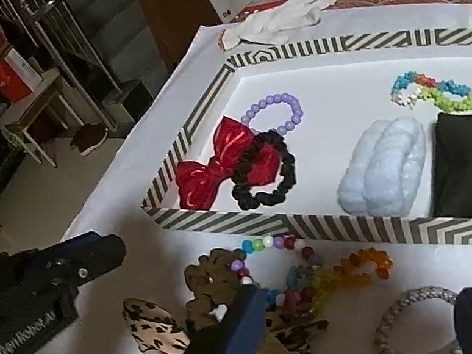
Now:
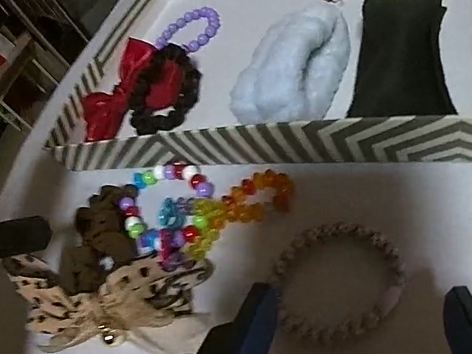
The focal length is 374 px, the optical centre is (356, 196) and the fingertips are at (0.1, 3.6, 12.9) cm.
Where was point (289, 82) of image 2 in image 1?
[395, 186]
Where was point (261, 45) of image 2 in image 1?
[359, 147]
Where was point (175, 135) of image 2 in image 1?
[299, 218]
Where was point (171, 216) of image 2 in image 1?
[292, 281]
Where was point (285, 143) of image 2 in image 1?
[391, 230]
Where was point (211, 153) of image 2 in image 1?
[325, 232]
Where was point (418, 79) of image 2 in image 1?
out of view
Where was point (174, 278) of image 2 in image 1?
[298, 329]
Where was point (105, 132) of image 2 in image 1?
[203, 200]
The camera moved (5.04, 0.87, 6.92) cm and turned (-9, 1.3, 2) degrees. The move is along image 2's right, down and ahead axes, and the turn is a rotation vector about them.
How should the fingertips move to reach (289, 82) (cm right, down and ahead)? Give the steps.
In image 1: (395, 186)
Lens distortion: small
Without the rotation = (395, 186) rotated by (9, -1.3, -2) degrees = (386, 125)
Disparity in x = 386 - 289 = 97 px
Pixels from centre = 386 - 356 = 30 px
Depth = (focal length * move right - pixels from centre * move ahead) / disparity = (374 * 5.04 - 30 * 6.92) / 97 = (1884.96 - 207.6) / 97 = 1677.36 / 97 = 17.3 cm
Right of the camera ~ -3.2 cm
Down from the camera ~ -5.5 cm
From the fingertips = (right, down, depth) - fingertips = (-3.2, -5.5, 17.3) - (0.1, 3.6, 12.9) = (-3.3, -9.1, 4.4) cm
Between the fingers? no
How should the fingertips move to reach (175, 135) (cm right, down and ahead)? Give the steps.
In image 1: (299, 218)
Lens distortion: too large to triangulate
Depth by eye ~ 17.7 cm
Right of the camera ~ -9.5 cm
Down from the camera ~ -3.2 cm
From the fingertips = (right, down, depth) - fingertips = (-9.5, -3.2, 17.7) - (0.1, 3.6, 12.9) = (-9.6, -6.8, 4.8) cm
Between the fingers? no
